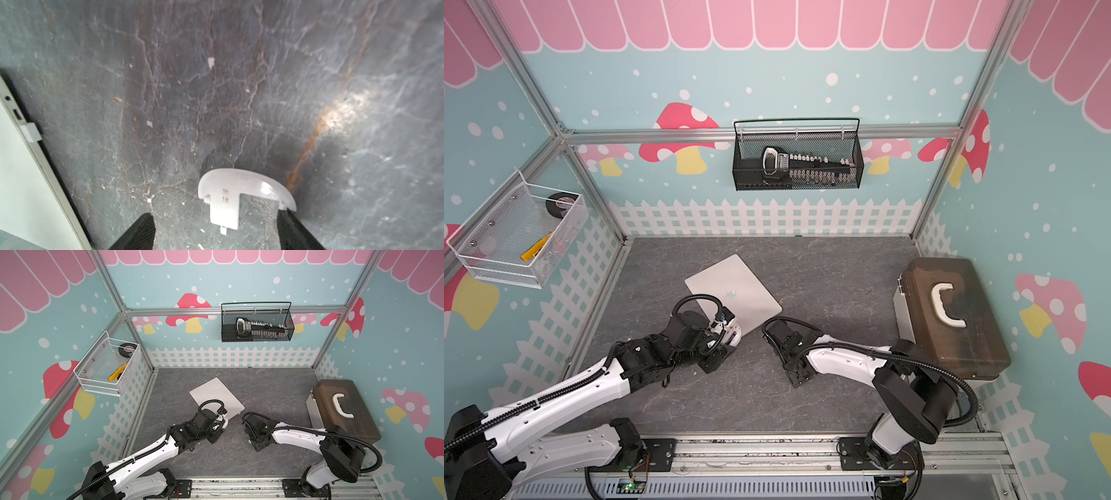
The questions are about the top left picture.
Straight-line range from the fingertips to the wireless mouse receiver located at (29, 132): 167 millimetres.
